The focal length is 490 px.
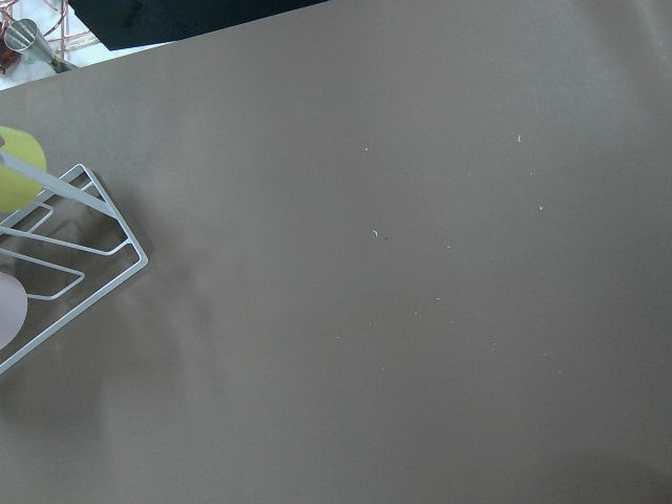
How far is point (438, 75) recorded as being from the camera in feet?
1.609

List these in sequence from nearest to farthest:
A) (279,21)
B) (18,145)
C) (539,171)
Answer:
(18,145), (539,171), (279,21)

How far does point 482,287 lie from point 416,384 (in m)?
0.107

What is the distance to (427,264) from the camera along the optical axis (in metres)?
0.455

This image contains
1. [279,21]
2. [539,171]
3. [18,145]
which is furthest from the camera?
[279,21]

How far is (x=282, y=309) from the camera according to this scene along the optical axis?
0.463 m

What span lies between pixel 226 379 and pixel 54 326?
0.182 m

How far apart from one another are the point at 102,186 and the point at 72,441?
25.3 cm

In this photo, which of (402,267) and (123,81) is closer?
(402,267)

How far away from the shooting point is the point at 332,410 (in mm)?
439

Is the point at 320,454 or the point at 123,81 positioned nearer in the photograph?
the point at 320,454

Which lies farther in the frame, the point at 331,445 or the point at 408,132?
the point at 408,132

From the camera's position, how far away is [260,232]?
1.576ft

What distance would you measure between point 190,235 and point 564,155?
14.51 inches

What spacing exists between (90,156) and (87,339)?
192 millimetres

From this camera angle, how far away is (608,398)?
414 mm

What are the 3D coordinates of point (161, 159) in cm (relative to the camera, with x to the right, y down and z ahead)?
(-18.2, -10.0, 50.8)

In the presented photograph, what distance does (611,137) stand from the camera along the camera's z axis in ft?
1.500

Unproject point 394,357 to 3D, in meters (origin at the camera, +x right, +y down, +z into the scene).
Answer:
(0.052, 0.093, 0.442)

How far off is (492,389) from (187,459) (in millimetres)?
282

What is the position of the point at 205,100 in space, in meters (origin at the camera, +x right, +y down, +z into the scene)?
(-0.138, -0.163, 0.515)

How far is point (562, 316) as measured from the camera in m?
0.431

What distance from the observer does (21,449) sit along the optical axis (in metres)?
0.466
